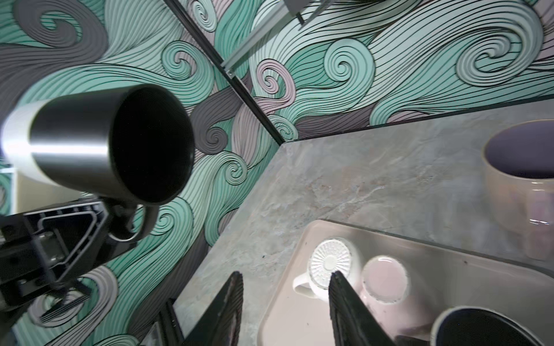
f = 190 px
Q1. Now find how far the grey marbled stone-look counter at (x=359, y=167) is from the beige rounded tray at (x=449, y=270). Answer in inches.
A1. 11.1

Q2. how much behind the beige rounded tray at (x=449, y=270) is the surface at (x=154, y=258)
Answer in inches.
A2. 14.6

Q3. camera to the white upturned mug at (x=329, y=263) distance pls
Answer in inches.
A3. 11.9

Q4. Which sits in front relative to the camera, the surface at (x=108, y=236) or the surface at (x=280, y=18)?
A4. surface at (x=108, y=236)

